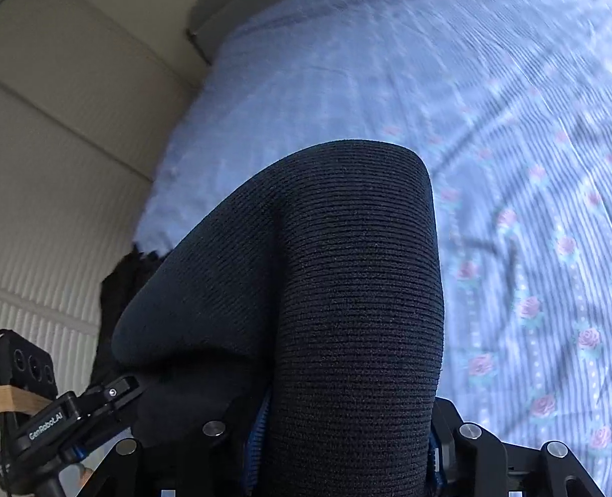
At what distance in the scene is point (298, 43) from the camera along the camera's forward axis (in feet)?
2.541

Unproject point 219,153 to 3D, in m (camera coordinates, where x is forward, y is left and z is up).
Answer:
(0.692, 0.209, 0.228)

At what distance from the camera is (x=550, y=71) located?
10.91 inches

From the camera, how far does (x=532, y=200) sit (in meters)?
0.241

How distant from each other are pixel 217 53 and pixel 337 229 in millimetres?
1621

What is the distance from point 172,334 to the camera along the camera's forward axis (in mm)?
121

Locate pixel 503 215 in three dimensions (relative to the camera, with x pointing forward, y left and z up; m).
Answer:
(0.255, -0.191, 0.037)

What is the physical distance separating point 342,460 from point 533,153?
34.7 centimetres

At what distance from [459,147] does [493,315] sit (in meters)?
0.202

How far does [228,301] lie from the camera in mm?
111

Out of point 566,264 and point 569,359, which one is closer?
point 569,359

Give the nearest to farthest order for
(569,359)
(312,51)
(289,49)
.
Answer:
(569,359)
(312,51)
(289,49)

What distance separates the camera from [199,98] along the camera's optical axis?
3.787 ft

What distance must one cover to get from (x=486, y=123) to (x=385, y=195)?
0.320 meters

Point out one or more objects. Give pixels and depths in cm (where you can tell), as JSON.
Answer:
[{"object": "bed", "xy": [587, 193], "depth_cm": 20.5}, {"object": "folded pants", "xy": [337, 323], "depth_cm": 7.9}, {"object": "padded headboard", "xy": [36, 168]}]

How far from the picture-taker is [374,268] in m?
0.082

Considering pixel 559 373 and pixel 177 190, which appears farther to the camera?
pixel 177 190

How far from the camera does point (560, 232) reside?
213 millimetres
